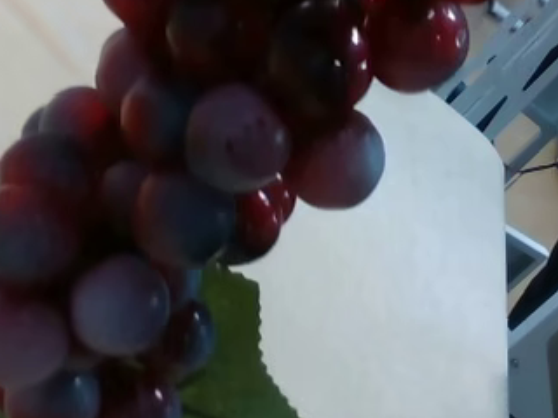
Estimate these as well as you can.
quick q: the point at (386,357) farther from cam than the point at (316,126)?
yes
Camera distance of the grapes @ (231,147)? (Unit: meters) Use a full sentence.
The grapes @ (231,147) appears at a camera distance of 0.166 meters.
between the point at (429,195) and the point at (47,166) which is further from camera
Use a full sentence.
Ranking the point at (429,195) and the point at (47,166) by depth, the farther comes out as the point at (429,195).
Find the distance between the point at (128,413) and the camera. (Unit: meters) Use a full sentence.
The distance from the camera to the point at (128,413) is 0.198 meters.
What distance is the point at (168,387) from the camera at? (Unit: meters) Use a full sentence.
In camera coordinates, the point at (168,387) has a depth of 0.204 meters.
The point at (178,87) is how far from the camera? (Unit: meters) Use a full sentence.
Looking through the camera, the point at (178,87) is about 0.176 meters away.
